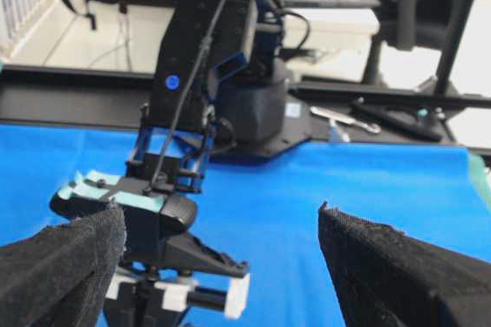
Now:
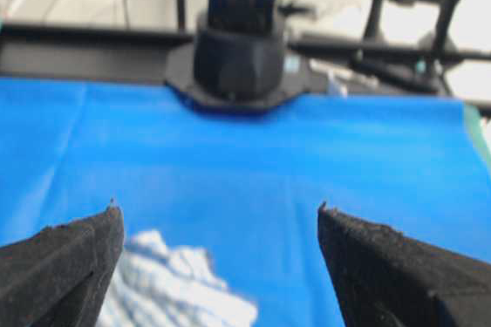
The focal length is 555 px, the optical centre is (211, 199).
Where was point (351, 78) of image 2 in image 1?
[352, 124]
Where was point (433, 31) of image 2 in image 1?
[434, 77]
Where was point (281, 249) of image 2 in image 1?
[283, 306]
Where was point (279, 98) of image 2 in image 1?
[280, 145]
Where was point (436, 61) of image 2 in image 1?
[438, 108]
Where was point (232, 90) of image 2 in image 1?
[232, 137]
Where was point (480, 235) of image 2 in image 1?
out of view
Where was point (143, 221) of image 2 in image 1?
hidden
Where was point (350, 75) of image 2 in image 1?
[351, 122]
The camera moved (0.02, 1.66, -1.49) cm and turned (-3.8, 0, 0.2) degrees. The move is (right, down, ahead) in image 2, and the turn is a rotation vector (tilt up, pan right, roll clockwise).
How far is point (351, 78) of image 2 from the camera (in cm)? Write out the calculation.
In image 1: (352, 124)
Lens distortion: small
Corrected for the turn = (352, 124) rotated by (3.8, 0, -0.2) degrees = (353, 86)
Parallax in y = 86 − 78 = 8 px, too small to triangulate
Estimated depth ≈ 84.9 cm
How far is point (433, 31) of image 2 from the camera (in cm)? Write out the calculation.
In image 1: (434, 77)
Lens distortion: small
Corrected for the turn = (434, 77) rotated by (3.8, 0, -0.2) degrees = (437, 37)
Parallax in y = 37 − 31 = 6 px, too small to triangulate
Estimated depth ≈ 91.0 cm
